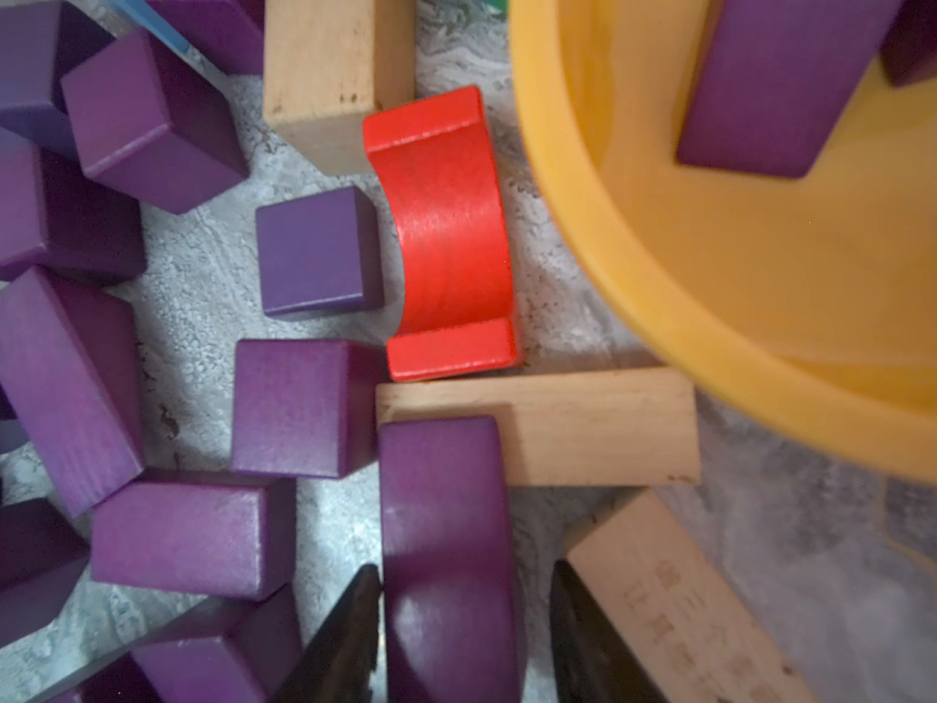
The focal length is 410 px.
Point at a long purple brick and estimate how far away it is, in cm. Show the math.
Location: (190, 531)
Endpoints: (92, 522), (295, 542)
Span in pixels = sqrt((295 - 92)**2 + (542 - 522)**2) = 204 px
Real span ~ 6.0 cm
Depth = focal length * real span / span in pixels = 410 * 6.0 / 204 = 12.1 cm
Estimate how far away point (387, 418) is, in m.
0.104
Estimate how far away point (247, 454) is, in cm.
9.4
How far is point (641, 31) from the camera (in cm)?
10.6
